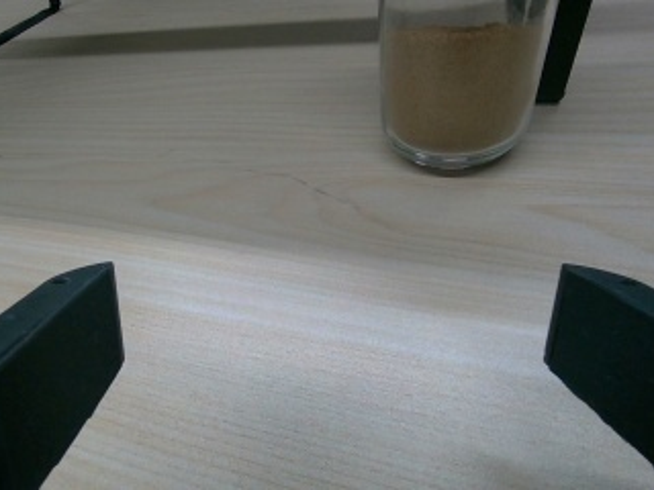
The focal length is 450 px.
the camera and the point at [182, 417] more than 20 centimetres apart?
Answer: no
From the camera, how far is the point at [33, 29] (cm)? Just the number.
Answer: 46.1
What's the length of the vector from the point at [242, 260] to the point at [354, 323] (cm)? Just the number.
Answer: 5.9
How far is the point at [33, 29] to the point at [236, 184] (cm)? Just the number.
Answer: 41.3
